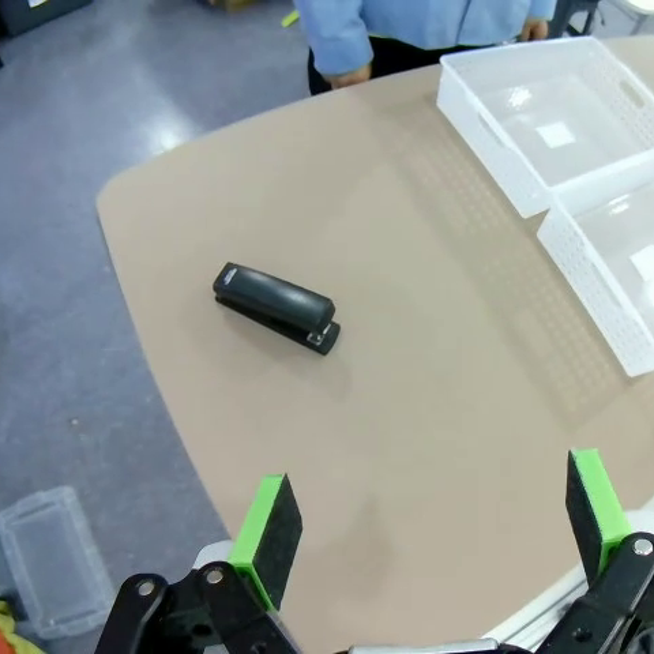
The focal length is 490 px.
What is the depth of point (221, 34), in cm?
179.5
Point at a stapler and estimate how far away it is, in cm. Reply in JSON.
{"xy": [278, 307], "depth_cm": 40.2}
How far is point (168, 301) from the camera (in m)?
0.444
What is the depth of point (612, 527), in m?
0.096
